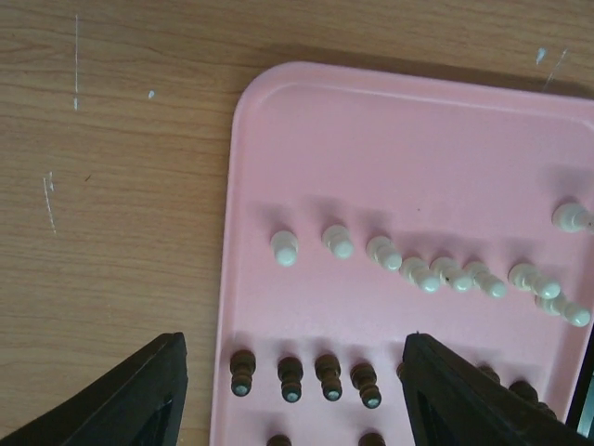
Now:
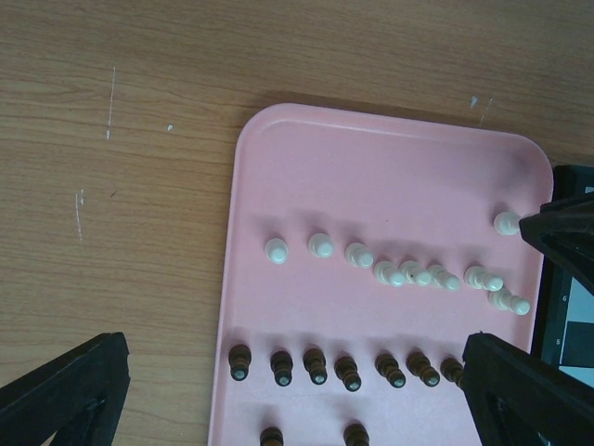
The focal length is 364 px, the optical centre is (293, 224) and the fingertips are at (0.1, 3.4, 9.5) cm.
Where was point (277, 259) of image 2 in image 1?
[285, 255]
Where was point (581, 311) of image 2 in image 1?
out of view
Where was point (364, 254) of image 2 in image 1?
[391, 255]
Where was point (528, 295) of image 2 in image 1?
[587, 300]
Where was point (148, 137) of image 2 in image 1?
[125, 106]
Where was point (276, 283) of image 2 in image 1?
[283, 283]
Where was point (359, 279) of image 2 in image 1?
[382, 278]
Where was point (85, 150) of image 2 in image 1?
[50, 124]
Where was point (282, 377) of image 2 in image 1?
[290, 393]
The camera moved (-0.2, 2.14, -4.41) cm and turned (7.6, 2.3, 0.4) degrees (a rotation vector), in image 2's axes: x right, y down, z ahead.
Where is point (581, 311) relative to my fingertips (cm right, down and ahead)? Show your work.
Match in image 1: out of view, so can't triangulate
Depth by eye ≈ 25.6 cm
Right of the camera ≈ 20.5 cm
Down from the camera ≈ 6.2 cm
Offset = (right, down, depth) - fingertips = (20.5, 6.2, 25.6) - (0.1, 3.4, 9.5) = (20.4, 2.8, 16.1) cm
Would the fingertips close on that exact spot? no
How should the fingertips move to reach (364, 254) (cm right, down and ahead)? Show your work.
Match in image 1: (391, 255)
Lens distortion: small
Without the rotation = (391, 255) rotated by (-7.6, -2.3, -0.4) degrees = (378, 303)
Disparity in y = 303 - 254 = 49 px
Pixels from centre = 303 - 224 = 79 px
Depth = (focal length · move down - pixels from centre · move ahead) / disparity = (364 · 2.14 - 79 · (-4.41)) / 49 = (778.96 - (-348.39)) / 49 = 1127.35 / 49 = 23.0 cm
Right of the camera = (x - centre x) · depth / focal length = (364 - 293) · 23.0 / 364 = 4.5 cm
Down from the camera = (y - centre y) · depth / focal length = (254 - 224) · 23.0 / 364 = 1.9 cm
Offset = (right, down, depth) - fingertips = (4.5, 1.9, 23.0) - (0.1, 3.4, 9.5) = (4.4, -1.5, 13.5) cm
Would the fingertips close on that exact spot? no
